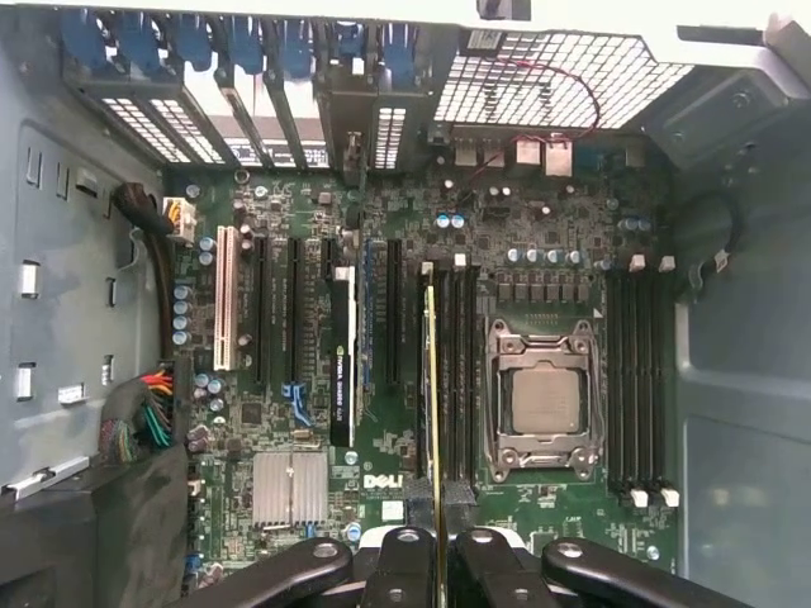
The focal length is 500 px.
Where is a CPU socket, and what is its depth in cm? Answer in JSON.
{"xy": [541, 399], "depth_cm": 31.5}
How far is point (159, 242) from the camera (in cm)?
28.8
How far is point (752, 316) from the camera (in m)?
0.271
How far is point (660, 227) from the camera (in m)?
0.334
